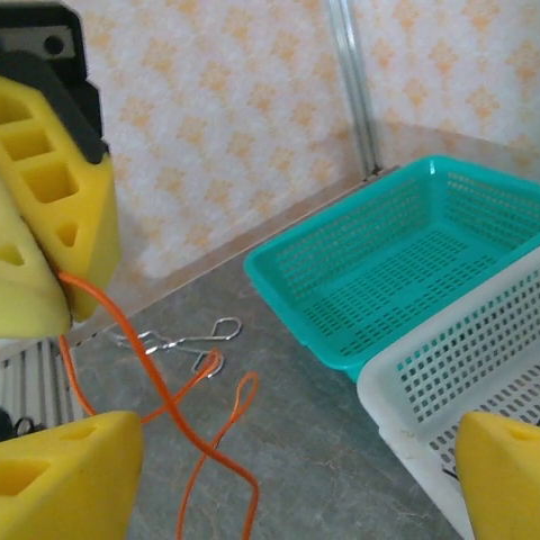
The white perforated plastic basket at pixel x=474, y=360 lies roughly 40 cm from the fingertips.
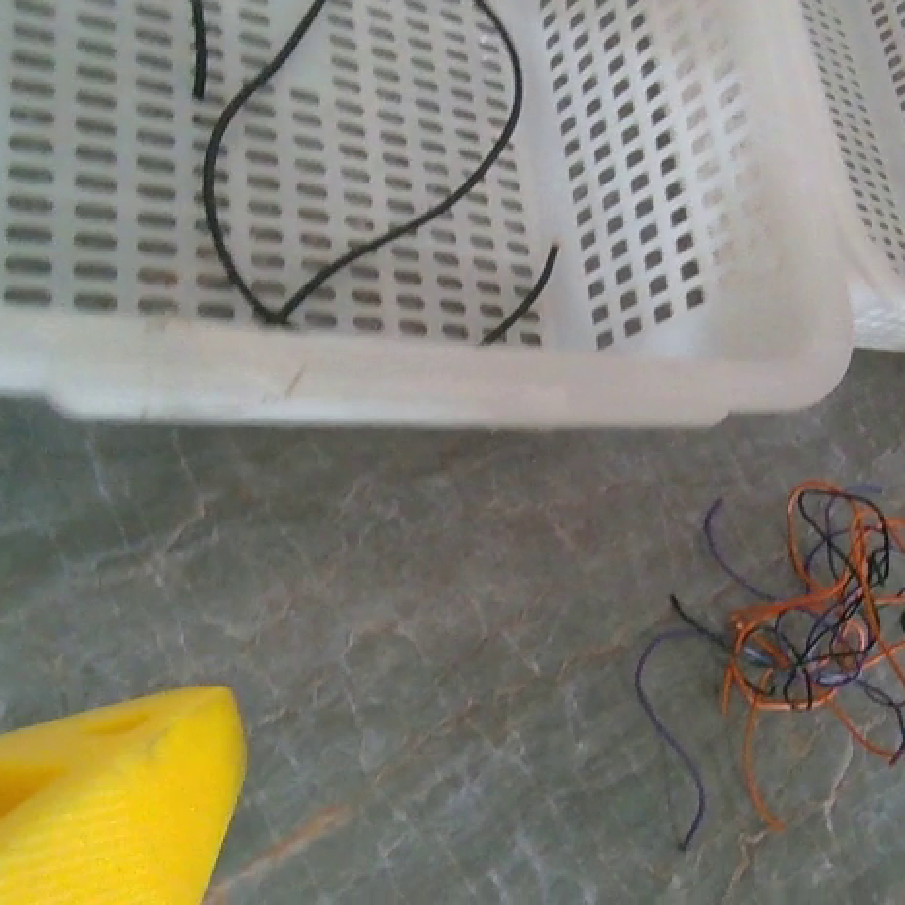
The white basket at pixel x=435, y=371 lies roughly 8 cm from the fingertips.
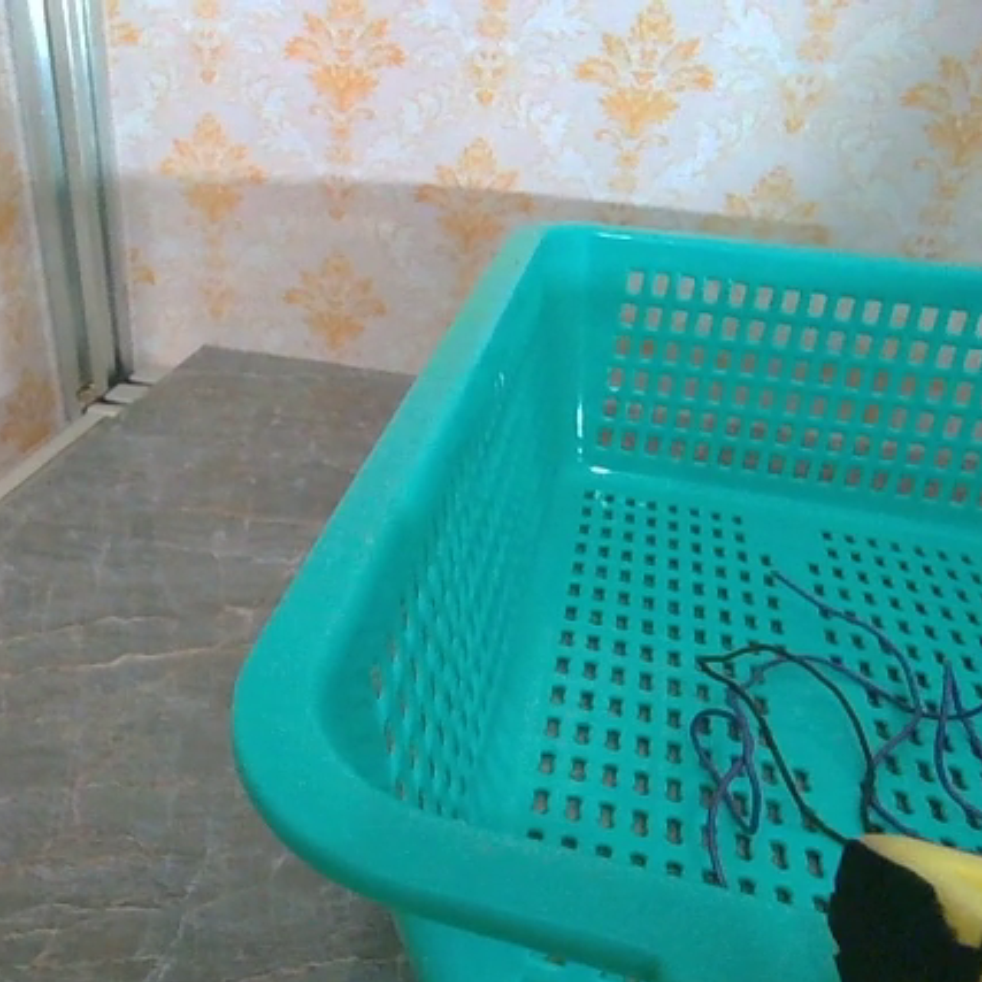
The teal basket at pixel x=339, y=762 lies roughly 3 cm from the fingertips.
